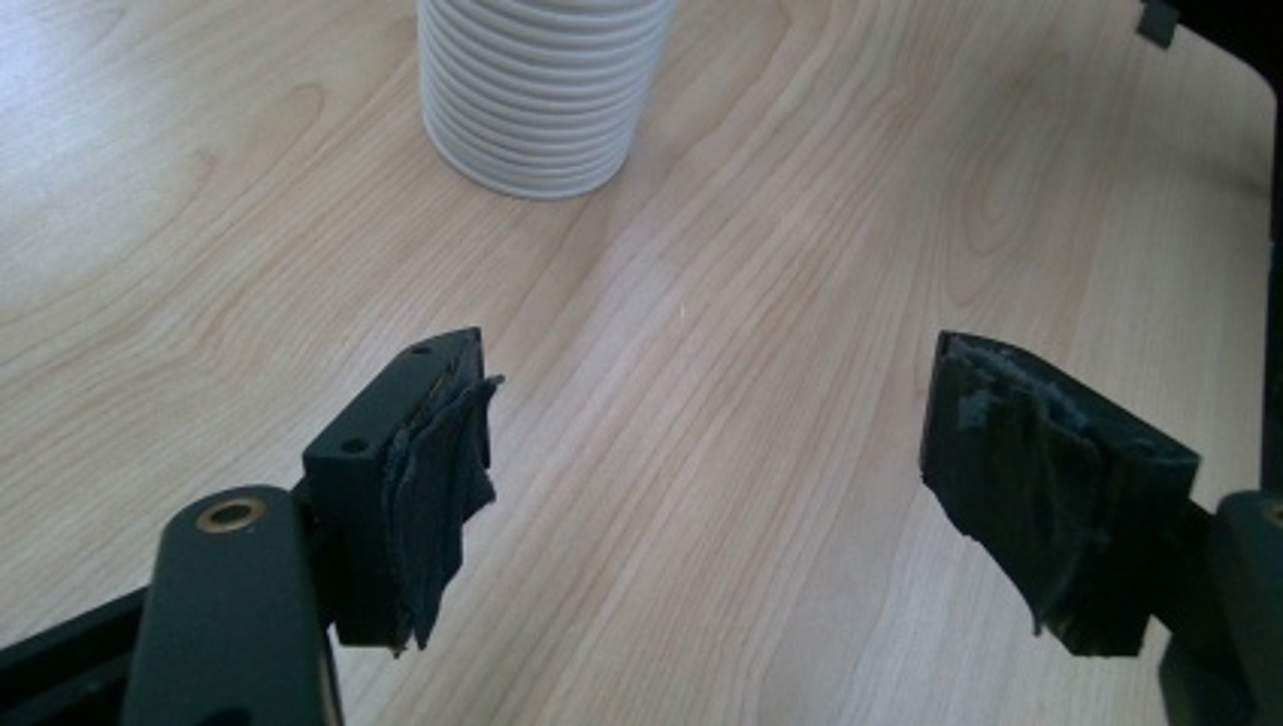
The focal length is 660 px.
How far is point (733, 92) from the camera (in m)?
0.264
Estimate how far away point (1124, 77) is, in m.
0.345
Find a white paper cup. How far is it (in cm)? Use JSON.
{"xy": [537, 68], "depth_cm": 17.3}
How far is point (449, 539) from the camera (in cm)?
8.8
